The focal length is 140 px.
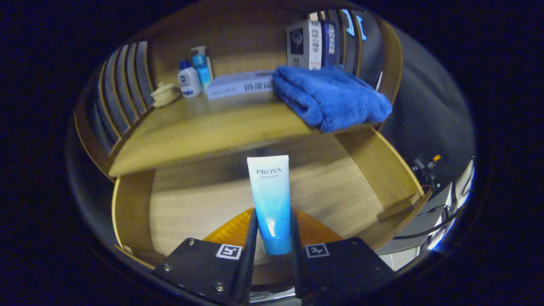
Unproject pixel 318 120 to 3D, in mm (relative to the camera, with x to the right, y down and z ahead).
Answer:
(53, -54, 159)

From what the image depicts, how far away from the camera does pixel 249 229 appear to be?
97 millimetres

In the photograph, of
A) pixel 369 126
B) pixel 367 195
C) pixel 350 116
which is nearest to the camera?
pixel 350 116

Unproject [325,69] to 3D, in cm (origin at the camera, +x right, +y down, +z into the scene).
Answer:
(10.8, -22.0, 22.6)

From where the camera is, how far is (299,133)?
17.4cm

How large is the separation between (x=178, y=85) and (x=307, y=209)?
1.746 feet

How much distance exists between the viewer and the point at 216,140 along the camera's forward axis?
0.543ft

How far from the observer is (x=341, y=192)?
0.228 meters

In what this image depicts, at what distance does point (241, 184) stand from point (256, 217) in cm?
13.2

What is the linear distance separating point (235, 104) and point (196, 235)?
279 mm

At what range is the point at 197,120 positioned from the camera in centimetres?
20.4

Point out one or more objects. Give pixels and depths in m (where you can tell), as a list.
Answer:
- folded blue towel (329, 98): 0.142 m
- flat lilac box (240, 85): 0.258 m
- wooden countertop (191, 132): 0.181 m
- small lidded pot (165, 94)
- pulled-out wooden drawer (195, 204): 0.212 m

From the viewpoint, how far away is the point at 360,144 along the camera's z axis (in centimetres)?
25.2

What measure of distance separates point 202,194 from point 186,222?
70 millimetres

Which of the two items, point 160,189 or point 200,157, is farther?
point 160,189

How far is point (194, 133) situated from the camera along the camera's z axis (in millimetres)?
179

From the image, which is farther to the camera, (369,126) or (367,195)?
(367,195)

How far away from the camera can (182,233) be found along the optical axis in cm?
16.7
